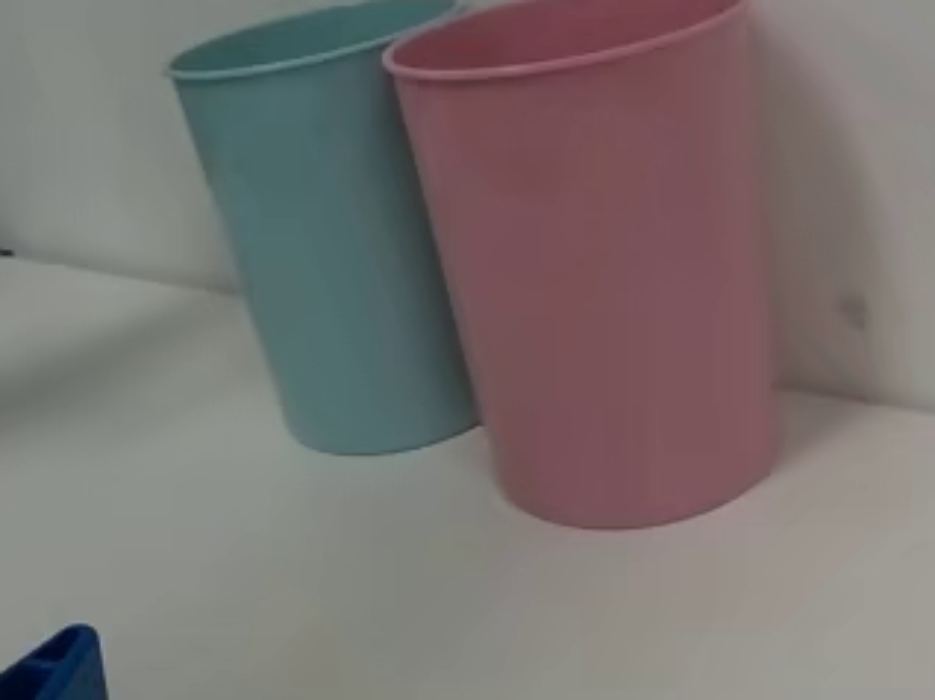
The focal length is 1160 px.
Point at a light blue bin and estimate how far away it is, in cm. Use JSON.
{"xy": [333, 236], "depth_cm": 58.9}
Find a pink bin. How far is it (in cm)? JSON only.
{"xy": [598, 269], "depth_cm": 48.2}
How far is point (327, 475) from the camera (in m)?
0.643
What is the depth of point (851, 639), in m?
0.448
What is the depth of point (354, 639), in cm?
50.7
